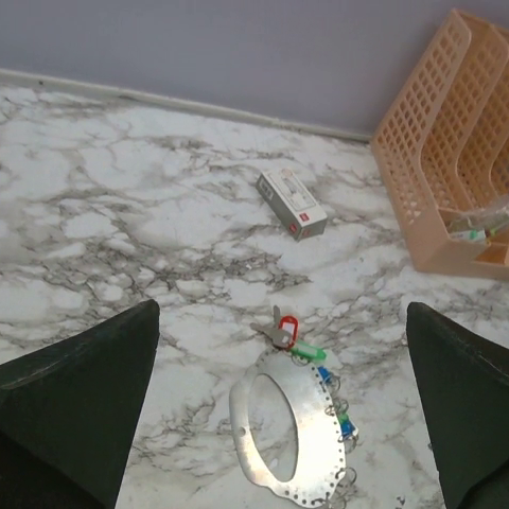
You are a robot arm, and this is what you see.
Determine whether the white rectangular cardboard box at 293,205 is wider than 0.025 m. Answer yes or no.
yes

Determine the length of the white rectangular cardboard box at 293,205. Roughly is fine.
around 0.12 m

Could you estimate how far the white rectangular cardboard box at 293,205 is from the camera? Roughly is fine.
around 0.61 m

